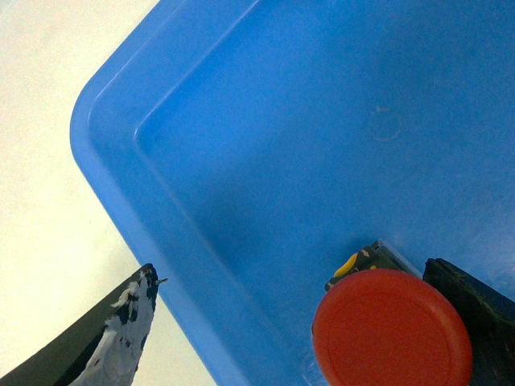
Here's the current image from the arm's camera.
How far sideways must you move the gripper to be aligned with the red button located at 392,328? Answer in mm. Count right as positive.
21
